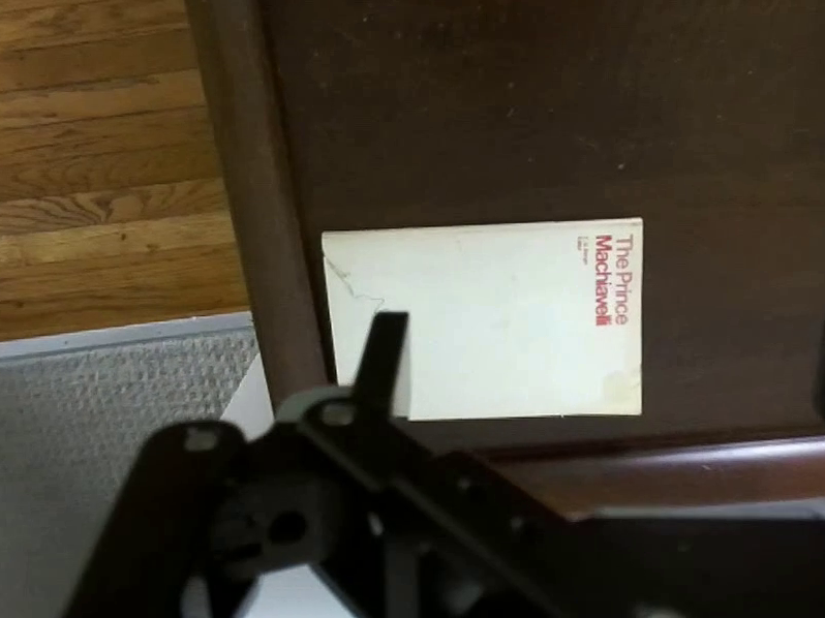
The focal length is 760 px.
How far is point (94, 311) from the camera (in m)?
1.220
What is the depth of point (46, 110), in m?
1.105
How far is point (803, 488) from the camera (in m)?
0.490
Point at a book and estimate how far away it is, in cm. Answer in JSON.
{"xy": [492, 323], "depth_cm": 46.7}
